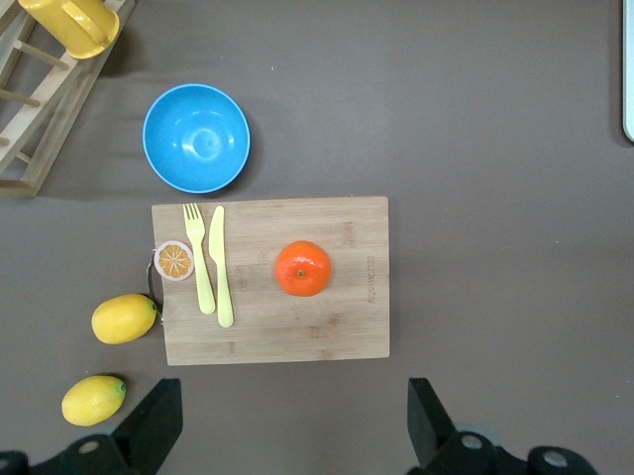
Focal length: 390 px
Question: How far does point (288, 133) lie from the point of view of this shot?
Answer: Estimated at 533 mm.

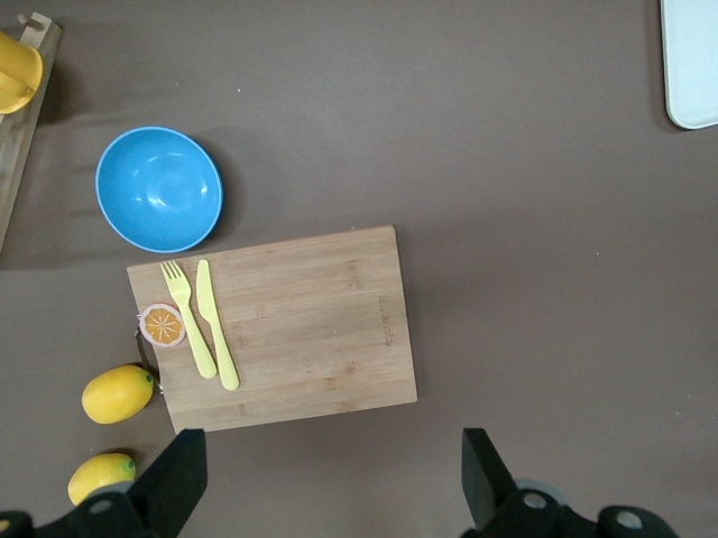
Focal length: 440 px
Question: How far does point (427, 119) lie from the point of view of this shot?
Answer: Estimated at 504 mm.

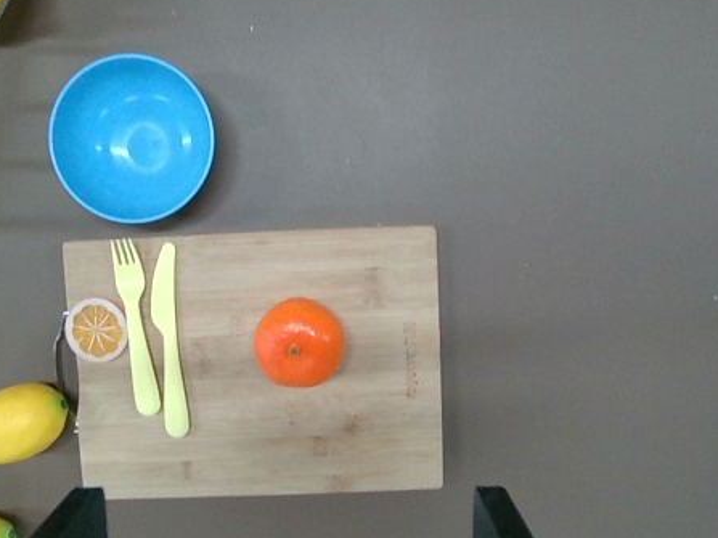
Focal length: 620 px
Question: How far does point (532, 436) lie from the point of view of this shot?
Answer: Estimated at 576 mm.

